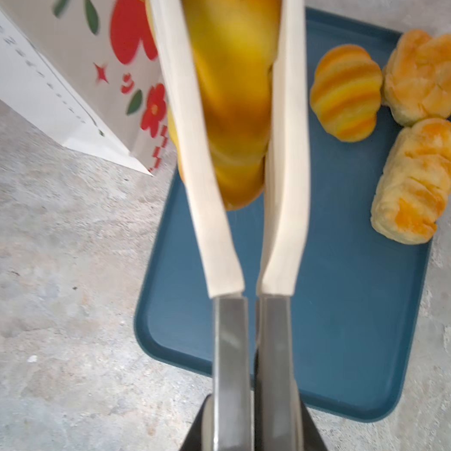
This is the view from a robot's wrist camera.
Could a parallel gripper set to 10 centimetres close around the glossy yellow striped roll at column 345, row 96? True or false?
True.
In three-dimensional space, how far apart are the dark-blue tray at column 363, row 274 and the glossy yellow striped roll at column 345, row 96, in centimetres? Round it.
Approx. 16 centimetres.
